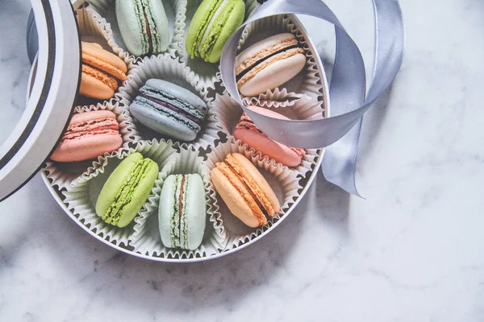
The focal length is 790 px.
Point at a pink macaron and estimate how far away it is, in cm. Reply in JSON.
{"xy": [265, 141], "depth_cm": 47.4}
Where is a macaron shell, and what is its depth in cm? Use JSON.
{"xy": [195, 211], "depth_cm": 46.3}
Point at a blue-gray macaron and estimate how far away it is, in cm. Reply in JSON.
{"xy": [182, 212], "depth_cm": 46.4}
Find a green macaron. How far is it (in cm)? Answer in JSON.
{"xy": [127, 190], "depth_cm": 46.4}
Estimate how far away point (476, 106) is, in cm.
52.0
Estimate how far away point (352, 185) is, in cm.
49.4
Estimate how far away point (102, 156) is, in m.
0.475
